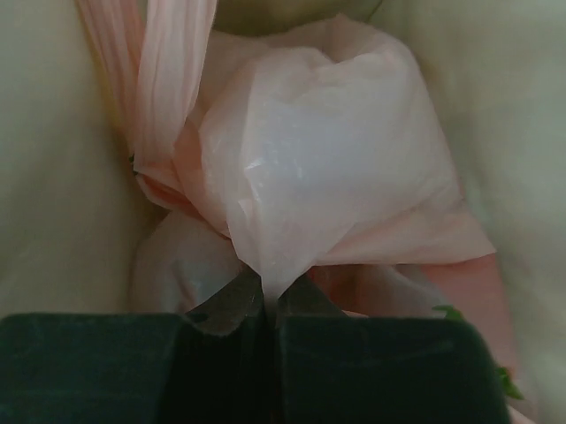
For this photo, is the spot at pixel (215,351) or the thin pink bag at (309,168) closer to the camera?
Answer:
The nearer one is the spot at pixel (215,351).
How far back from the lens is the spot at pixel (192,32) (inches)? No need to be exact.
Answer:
It's about 4 in away.
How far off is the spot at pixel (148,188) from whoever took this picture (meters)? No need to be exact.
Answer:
About 0.16 m from the camera.
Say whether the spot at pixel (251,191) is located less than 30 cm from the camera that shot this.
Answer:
Yes
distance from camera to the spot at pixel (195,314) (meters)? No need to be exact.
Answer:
It's 0.08 m away.
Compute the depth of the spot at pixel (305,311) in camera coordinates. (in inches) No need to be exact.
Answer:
Roughly 3 in.
